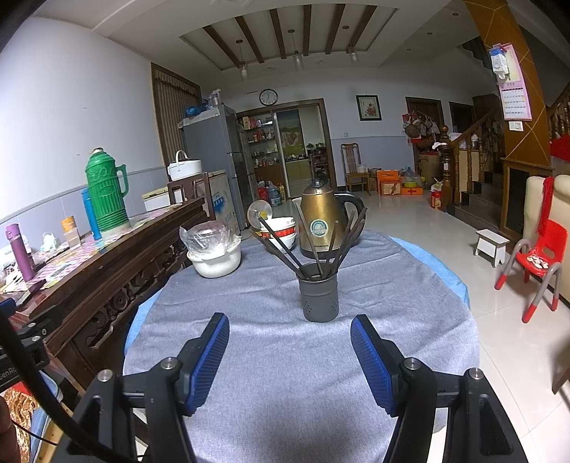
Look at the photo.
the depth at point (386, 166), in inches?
178 inches.
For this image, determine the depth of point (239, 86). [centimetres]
416 centimetres.
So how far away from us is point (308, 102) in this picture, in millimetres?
4248 millimetres.
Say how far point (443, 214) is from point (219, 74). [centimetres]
430 centimetres.
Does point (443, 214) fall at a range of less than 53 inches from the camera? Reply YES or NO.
NO.
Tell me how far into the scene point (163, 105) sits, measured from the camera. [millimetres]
2395 millimetres.
